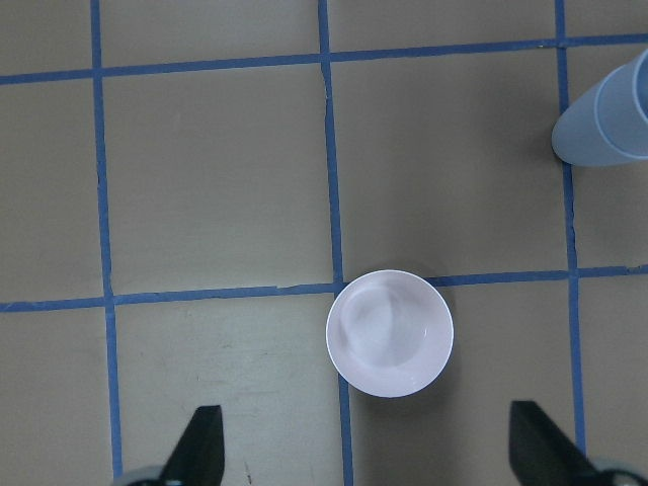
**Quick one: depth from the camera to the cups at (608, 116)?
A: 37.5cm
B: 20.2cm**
A

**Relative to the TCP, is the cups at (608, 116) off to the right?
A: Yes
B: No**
A

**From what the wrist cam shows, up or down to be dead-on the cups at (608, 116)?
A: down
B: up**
B

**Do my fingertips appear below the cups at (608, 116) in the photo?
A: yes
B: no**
A

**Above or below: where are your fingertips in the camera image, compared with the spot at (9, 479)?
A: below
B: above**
B

